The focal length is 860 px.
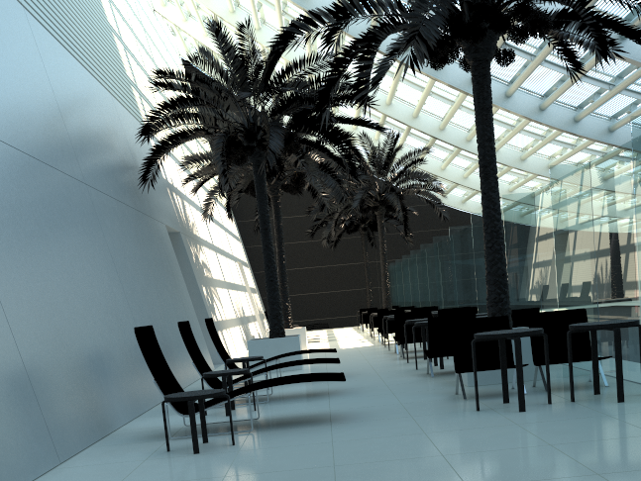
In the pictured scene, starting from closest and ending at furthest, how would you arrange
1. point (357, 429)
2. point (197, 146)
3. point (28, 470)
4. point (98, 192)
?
point (28, 470) < point (357, 429) < point (98, 192) < point (197, 146)

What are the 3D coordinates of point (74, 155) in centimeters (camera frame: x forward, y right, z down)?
(1280, -346, -114)

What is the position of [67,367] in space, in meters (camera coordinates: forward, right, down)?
(8.86, -2.58, 1.30)

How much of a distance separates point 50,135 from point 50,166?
768mm

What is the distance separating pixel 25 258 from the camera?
886 centimetres

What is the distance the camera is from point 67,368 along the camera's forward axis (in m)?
8.85

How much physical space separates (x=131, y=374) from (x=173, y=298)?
5521 millimetres

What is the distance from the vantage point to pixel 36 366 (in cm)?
796

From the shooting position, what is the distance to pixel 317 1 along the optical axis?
2350 cm

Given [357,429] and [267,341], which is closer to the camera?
[357,429]

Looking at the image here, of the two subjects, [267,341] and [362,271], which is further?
[362,271]

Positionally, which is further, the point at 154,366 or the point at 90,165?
the point at 90,165

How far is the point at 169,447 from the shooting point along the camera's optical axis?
799 centimetres

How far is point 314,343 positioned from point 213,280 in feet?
14.0

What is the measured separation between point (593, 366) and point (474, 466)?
3623 millimetres

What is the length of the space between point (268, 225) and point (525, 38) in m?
7.29

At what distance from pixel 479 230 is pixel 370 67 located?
6657mm

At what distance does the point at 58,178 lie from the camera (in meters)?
11.4

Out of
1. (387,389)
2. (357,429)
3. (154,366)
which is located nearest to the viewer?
(357,429)

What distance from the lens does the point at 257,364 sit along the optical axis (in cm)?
1398

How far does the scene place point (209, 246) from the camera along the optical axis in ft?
86.9

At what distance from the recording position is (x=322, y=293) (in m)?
41.7

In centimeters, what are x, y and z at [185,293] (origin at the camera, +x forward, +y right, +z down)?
(1854, -285, 113)
